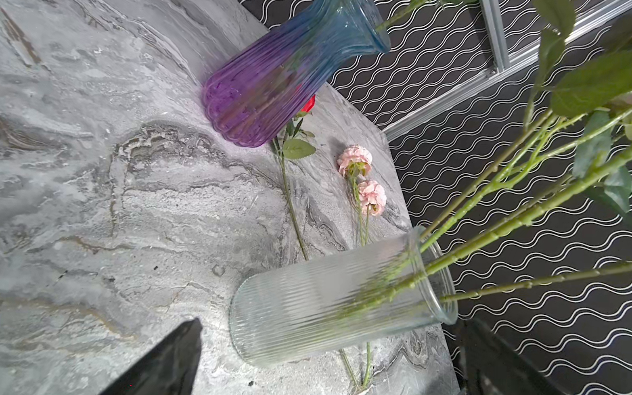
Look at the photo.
Q: What's the camera depth reading for the purple vase at <286, 58>?
1: 541 mm 2: 283 mm
A: 2
Q: Find the depth of the spot at <430, 288>.
1: 180 mm 2: 51 mm 3: 96 mm
A: 1
Q: I'm trying to figure out if the spot at <435, 91> or the spot at <440, 317> is closer to the camera. Which?
1: the spot at <440, 317> 2: the spot at <435, 91>
A: 1
Q: Report the depth value at the spot at <51, 1>.
1: 106 mm 2: 162 mm 3: 250 mm
A: 3
Q: Looking at this photo, what's the depth of the spot at <146, 212>?
1: 131 mm 2: 255 mm 3: 67 mm 4: 498 mm
A: 2
Q: The spot at <45, 26> is how far from the camera?
1: 240 mm 2: 419 mm
A: 1
